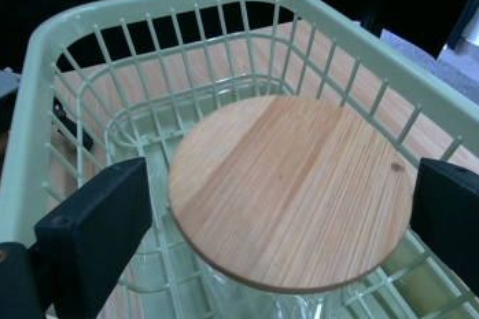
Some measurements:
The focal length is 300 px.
[INFO] the wooden lid at pixel (291, 190) distance from the basket at pixel (177, 70) (cm): 42.0
[INFO] the wooden lid at pixel (291, 190) width estimate (cm): 6.6
